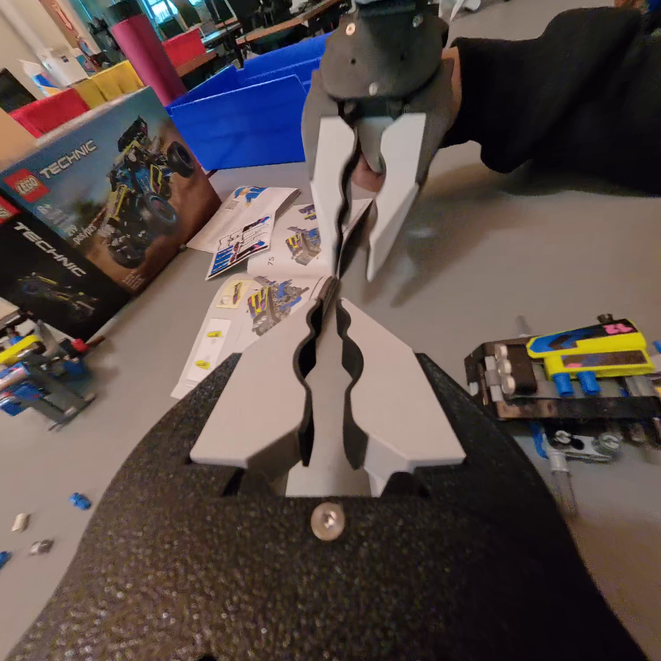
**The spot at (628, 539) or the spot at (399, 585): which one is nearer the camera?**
Closer: the spot at (399, 585)

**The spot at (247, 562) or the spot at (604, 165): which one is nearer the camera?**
Closer: the spot at (247, 562)

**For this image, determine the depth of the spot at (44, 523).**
Somewhere near 186 mm.

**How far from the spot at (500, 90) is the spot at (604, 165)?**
About 101 mm, straight-line.

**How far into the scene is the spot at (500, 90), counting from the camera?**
Its depth is about 209 mm.

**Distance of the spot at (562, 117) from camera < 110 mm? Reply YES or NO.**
NO.

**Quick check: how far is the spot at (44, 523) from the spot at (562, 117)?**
They're about 465 mm apart.

